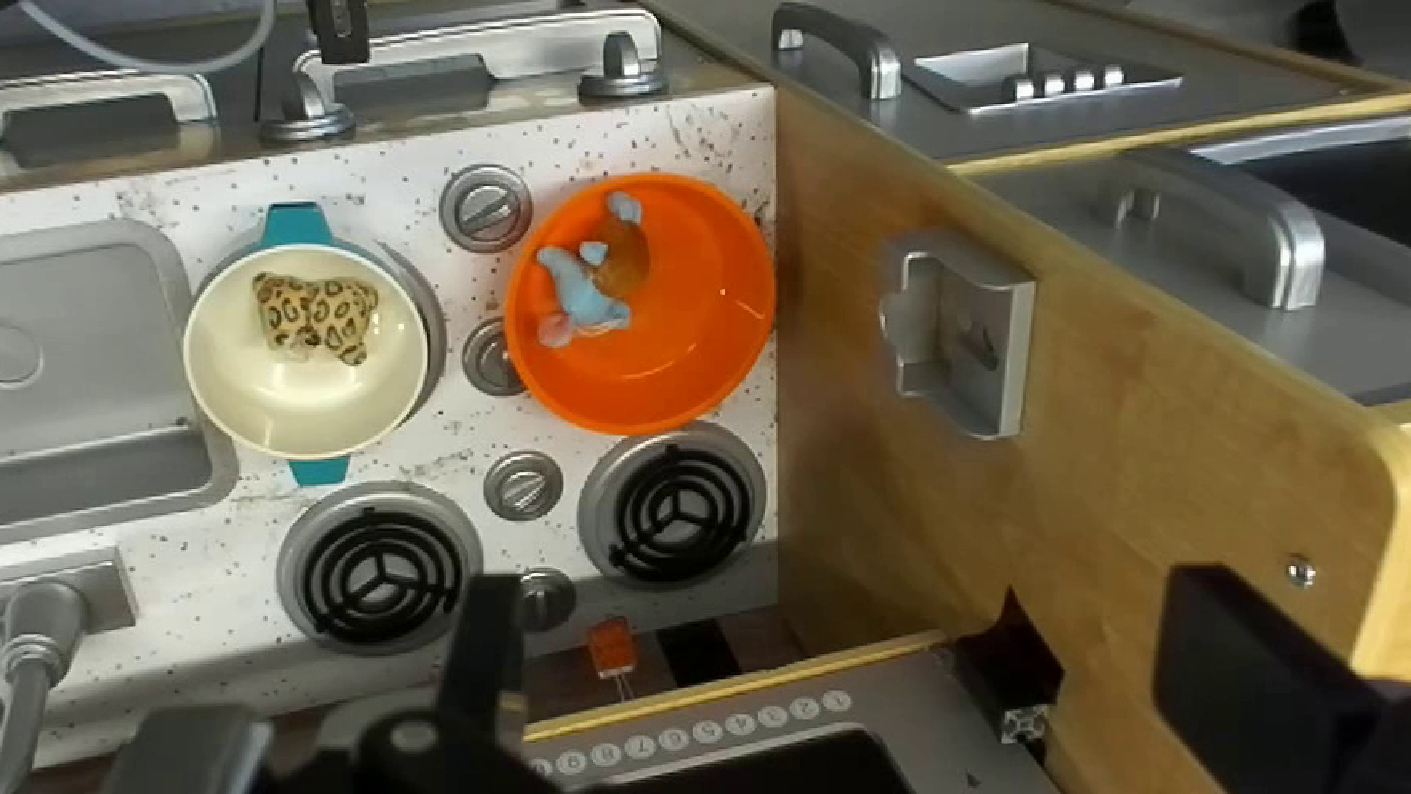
### Is the burner at [382, 544]'s width under 20 centimetres? Return a boolean.
true

### the orange bowl at [630, 380], width
Use cm.
15.7 centimetres

### Measure how far the burner at [382, 544] and the spotted plush at [318, 311] are from each other. Use cm.
17.0 centimetres

